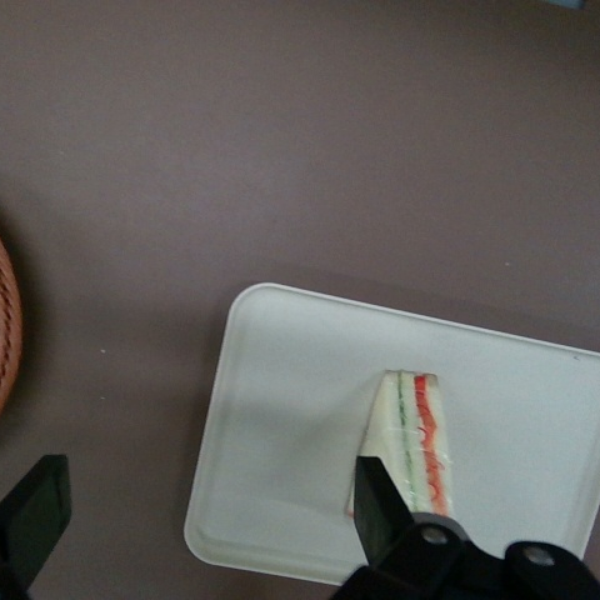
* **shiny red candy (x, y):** not in the image
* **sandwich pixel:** (414,438)
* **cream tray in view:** true
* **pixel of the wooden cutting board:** not in frame
